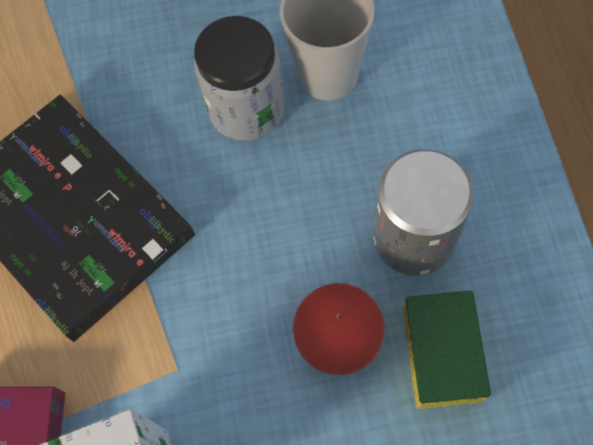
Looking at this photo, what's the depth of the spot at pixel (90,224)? 27.9 inches
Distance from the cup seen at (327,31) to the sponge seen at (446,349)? 12.9 inches
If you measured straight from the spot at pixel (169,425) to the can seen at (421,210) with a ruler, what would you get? 10.9 inches
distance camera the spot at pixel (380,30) 31.4 inches
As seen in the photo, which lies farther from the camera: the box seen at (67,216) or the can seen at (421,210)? The box
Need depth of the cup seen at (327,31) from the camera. 30.0 inches
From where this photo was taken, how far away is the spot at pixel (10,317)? 27.8 inches
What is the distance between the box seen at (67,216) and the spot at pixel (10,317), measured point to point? 4.0 inches
